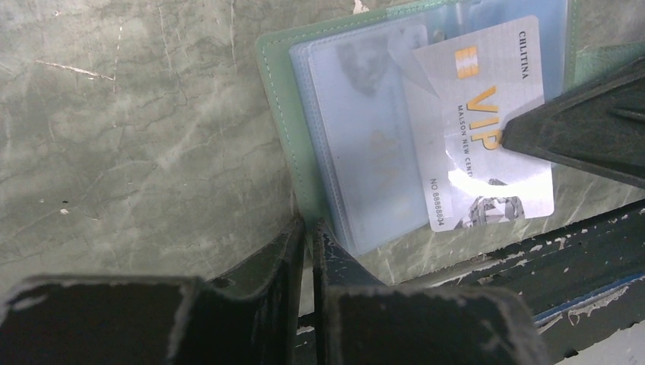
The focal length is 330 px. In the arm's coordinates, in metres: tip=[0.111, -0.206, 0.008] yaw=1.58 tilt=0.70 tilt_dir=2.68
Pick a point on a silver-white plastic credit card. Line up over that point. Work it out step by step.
Silver-white plastic credit card: pixel (475, 98)
Going straight down, the gripper lands at: (305, 219)
Offset right in the picture ≈ 0.065 m
Offset up in the picture ≈ 0.055 m
Picture right, in the arm's axes = (cos(yaw), sin(yaw)) = (cos(1.58), sin(1.58)) = (-0.009, 1.000)
Picture up, in the arm's axes = (-sin(yaw), cos(yaw)) = (-1.000, -0.009)
Move = offset right × picture right + offset up × picture up = 0.065 × (-0.009, 1.000) + 0.055 × (-1.000, -0.009) = (-0.056, 0.065) m
Target = tip + move = (0.111, -0.206) + (-0.056, 0.065) = (0.055, -0.141) m
Length of the move = √((-0.056)² + 0.065²) = 0.086 m
Lined up before moving (within 0.02 m)? 0.086 ≥ 0.02, so no
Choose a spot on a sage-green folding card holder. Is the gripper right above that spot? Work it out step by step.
Sage-green folding card holder: pixel (275, 113)
Going straight down, the gripper lands at: (305, 219)
Offset right in the picture ≈ -0.014 m
Offset up in the picture ≈ 0.048 m
Picture right, in the arm's axes = (cos(yaw), sin(yaw)) = (cos(1.58), sin(1.58)) = (-0.009, 1.000)
Picture up, in the arm's axes = (-sin(yaw), cos(yaw)) = (-1.000, -0.009)
Move = offset right × picture right + offset up × picture up = -0.014 × (-0.009, 1.000) + 0.048 × (-1.000, -0.009) = (-0.048, -0.014) m
Target = tip + move = (0.111, -0.206) + (-0.048, -0.014) = (0.063, -0.220) m
Length of the move = √((-0.048)² + (-0.014)²) = 0.050 m
Lined up (within 0.02 m)? 0.050 ≥ 0.02, so no
